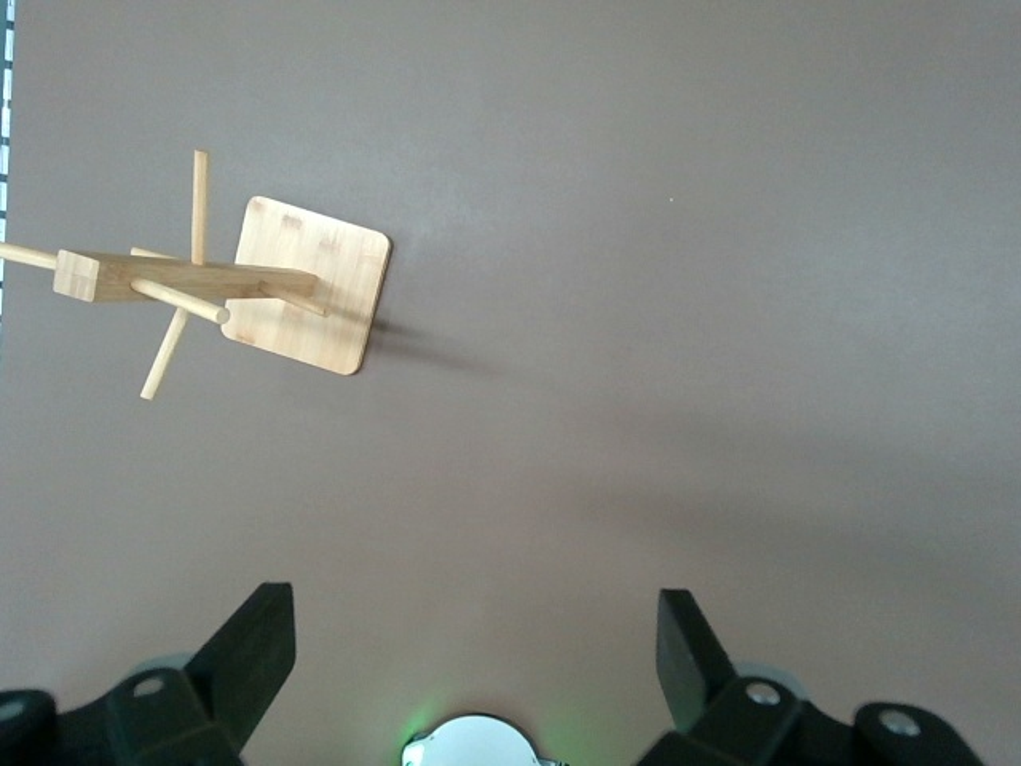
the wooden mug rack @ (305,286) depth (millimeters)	653
